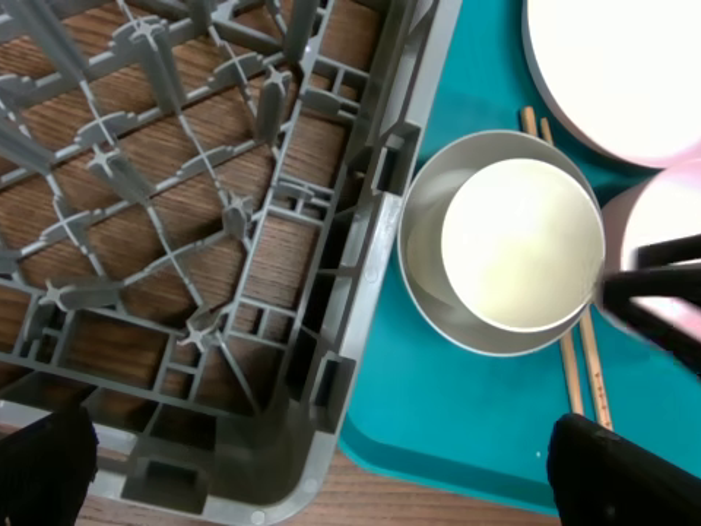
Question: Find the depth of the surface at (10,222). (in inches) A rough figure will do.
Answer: Approx. 10 in.

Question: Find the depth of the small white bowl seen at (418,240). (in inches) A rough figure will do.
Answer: Approx. 9 in.

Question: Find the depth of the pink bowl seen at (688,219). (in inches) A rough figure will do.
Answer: Approx. 11 in.

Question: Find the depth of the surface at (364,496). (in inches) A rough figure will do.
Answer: Approx. 11 in.

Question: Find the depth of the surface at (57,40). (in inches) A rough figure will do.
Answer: Approx. 8 in.

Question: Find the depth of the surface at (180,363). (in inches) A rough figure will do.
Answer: Approx. 10 in.

